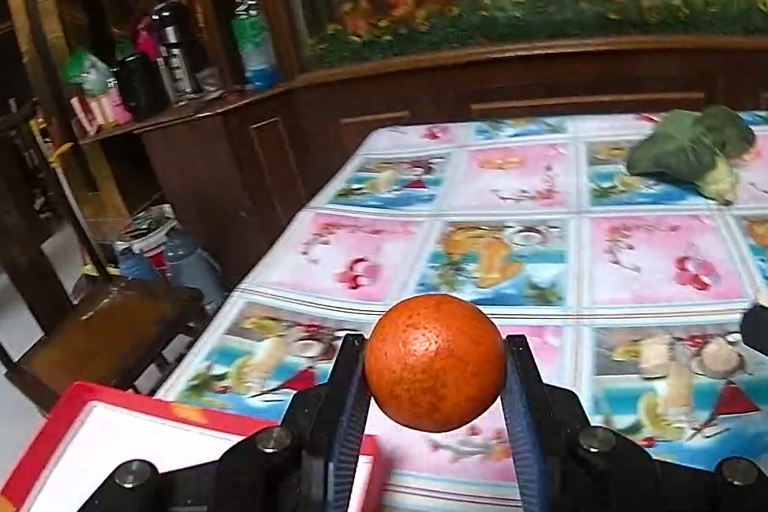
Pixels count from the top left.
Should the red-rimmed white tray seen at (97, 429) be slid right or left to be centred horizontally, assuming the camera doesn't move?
right
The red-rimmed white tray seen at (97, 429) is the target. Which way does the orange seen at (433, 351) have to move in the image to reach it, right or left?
left
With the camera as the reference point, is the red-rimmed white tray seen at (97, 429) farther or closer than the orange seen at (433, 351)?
farther
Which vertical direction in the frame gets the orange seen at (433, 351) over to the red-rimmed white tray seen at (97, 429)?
down
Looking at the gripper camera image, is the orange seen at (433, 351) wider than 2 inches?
No
